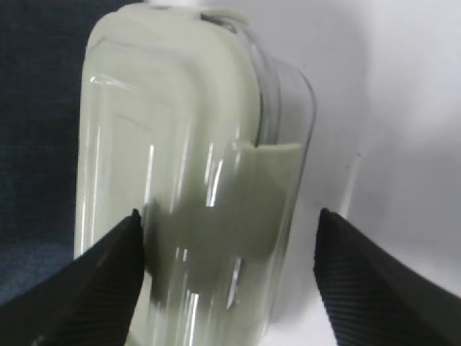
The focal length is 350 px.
fingertips to the lunch box at [195, 179] (meters)	0.031
